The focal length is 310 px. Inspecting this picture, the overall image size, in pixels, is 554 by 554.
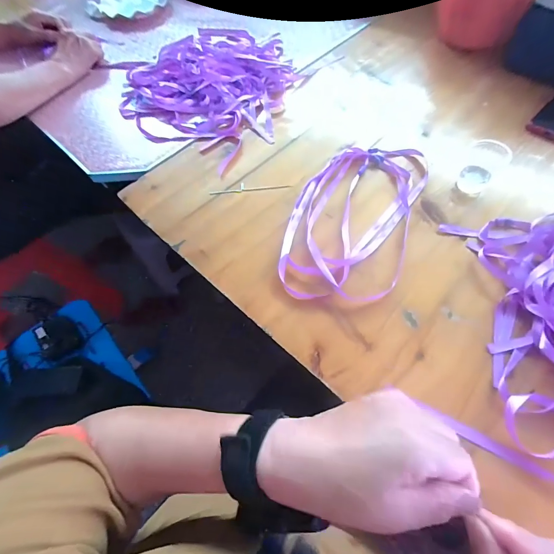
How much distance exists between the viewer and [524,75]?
56.7 cm

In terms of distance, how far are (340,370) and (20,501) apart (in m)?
0.259

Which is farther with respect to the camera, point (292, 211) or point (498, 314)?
point (292, 211)

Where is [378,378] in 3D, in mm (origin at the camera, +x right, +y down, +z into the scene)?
(104, 104, 315)

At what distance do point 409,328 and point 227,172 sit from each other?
349mm

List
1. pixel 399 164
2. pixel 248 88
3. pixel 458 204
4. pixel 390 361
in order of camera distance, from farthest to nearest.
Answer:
1. pixel 248 88
2. pixel 399 164
3. pixel 458 204
4. pixel 390 361

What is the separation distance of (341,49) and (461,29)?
0.235 meters

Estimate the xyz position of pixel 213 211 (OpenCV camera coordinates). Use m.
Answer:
(-0.093, -0.096, 0.448)

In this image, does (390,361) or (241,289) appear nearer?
(390,361)

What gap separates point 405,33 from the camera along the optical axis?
67.8cm

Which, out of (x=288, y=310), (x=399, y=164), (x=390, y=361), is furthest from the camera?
(x=399, y=164)

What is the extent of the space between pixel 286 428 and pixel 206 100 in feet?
1.881

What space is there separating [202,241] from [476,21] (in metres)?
0.686

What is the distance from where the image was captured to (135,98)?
1.935 feet

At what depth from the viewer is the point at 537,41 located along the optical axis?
0.537 m

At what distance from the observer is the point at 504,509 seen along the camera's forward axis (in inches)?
10.83

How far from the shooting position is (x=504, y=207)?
41.1 cm

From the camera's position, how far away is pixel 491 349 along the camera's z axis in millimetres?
320

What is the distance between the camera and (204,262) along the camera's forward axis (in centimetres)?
40.0

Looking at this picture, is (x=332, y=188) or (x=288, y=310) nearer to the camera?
(x=288, y=310)

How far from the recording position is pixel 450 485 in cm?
18.6

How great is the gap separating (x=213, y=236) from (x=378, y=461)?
0.326 metres

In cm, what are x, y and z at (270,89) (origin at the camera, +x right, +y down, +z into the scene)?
(-1.2, -35.1, 57.8)
